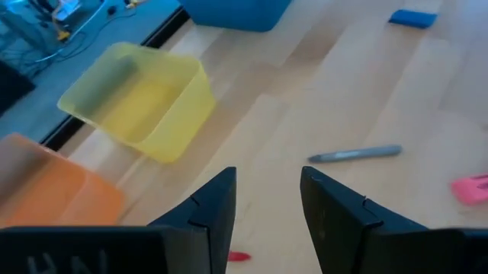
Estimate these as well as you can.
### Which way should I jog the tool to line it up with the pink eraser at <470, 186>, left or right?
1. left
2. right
2

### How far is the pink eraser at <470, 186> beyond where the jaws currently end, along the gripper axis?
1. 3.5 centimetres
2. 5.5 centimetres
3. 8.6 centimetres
3

